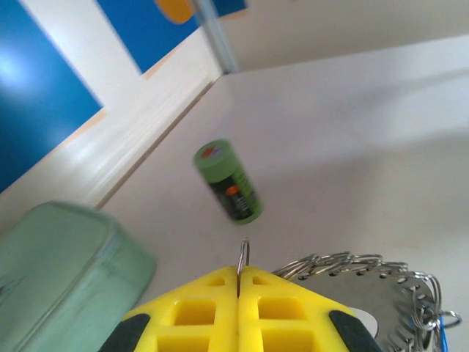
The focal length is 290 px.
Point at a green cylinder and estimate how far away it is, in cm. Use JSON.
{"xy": [217, 163], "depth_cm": 31.9}
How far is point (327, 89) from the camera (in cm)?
54.5
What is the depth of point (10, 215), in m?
0.47
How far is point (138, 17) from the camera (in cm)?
63.7
